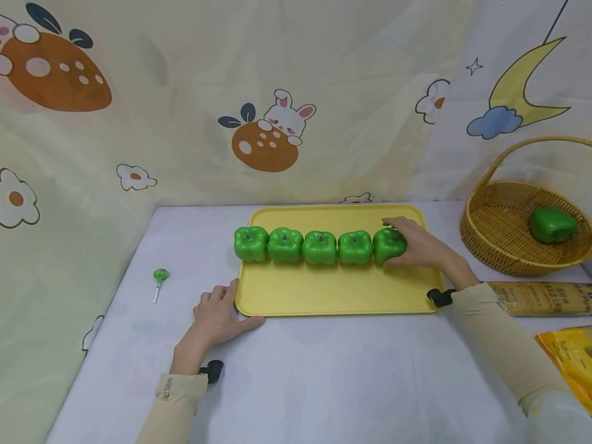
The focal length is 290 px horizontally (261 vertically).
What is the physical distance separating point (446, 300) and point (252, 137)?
0.505 meters

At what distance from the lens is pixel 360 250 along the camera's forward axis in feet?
1.845

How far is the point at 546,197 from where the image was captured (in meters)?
0.621

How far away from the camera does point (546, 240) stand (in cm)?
58.5

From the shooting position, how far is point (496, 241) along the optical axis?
625 millimetres

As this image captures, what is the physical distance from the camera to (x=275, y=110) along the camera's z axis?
1.651 ft

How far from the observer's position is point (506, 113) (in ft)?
1.669

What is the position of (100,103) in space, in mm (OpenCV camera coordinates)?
(-328, -223, 524)

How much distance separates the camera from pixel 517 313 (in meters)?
0.501

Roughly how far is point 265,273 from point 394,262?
0.901 ft

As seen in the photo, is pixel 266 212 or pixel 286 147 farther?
pixel 266 212

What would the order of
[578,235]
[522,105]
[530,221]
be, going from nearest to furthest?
[522,105] < [578,235] < [530,221]

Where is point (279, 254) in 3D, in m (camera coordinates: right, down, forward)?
(-0.033, 0.074, 0.589)

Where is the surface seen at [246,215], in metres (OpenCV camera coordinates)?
(-0.129, -0.018, 0.771)

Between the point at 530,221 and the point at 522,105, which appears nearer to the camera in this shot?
the point at 522,105

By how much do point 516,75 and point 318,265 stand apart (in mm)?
534

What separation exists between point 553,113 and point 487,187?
207mm

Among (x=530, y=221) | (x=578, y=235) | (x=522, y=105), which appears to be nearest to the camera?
(x=522, y=105)

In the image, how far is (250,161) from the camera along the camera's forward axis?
619 millimetres

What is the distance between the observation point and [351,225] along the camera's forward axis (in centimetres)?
65.9

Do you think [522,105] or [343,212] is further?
[343,212]

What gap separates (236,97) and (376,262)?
44.3 cm

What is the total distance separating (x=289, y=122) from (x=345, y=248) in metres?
0.282
